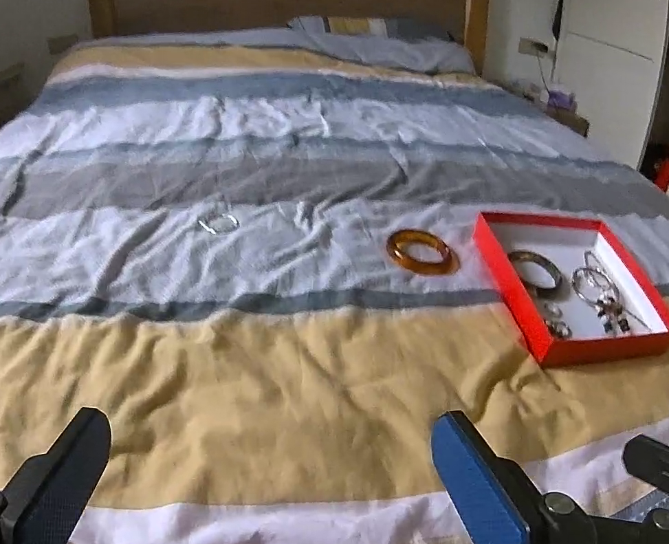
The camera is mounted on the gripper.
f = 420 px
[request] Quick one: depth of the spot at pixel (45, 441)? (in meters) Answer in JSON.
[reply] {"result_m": 0.234}
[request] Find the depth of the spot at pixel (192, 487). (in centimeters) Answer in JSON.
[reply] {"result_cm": 22.4}
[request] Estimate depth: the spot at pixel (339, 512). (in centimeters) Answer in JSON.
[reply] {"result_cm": 22.3}
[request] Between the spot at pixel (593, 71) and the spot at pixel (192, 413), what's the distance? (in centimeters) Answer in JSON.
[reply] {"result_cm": 222.5}
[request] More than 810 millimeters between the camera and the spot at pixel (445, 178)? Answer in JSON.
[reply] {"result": false}
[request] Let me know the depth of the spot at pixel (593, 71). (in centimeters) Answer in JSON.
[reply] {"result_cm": 162.3}
